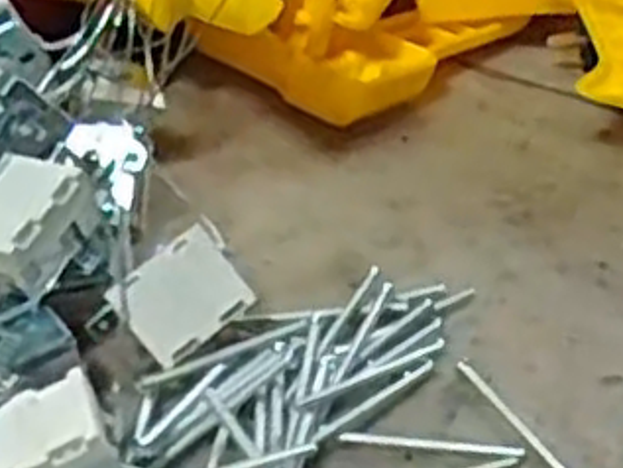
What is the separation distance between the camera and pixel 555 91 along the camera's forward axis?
0.541 m

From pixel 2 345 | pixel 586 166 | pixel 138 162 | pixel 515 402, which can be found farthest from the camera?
pixel 586 166

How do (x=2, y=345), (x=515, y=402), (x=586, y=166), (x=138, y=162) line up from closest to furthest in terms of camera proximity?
(x=2, y=345) < (x=515, y=402) < (x=138, y=162) < (x=586, y=166)

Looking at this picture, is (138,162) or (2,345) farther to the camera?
(138,162)

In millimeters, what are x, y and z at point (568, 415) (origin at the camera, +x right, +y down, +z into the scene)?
(82, 58, 368)

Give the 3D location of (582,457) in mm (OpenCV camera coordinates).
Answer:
(83, 68, 352)

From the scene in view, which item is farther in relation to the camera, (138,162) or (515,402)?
(138,162)

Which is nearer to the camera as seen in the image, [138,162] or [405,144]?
[138,162]

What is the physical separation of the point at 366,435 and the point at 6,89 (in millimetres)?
155

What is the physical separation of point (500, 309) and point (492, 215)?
0.057m

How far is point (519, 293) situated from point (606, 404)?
0.062 metres

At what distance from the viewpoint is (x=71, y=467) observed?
0.311m

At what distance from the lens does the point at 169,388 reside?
381mm

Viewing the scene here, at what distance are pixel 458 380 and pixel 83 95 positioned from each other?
0.180 m

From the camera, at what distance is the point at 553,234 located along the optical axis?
1.465 ft

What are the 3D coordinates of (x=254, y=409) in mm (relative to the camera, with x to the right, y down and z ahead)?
(-16, 53, 369)

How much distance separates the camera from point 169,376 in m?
0.373

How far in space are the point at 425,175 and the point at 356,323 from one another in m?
0.098

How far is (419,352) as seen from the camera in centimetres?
38.4

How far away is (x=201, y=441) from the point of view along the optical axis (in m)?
0.359

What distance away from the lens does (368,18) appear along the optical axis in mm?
519

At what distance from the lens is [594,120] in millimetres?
513

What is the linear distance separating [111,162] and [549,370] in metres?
0.172
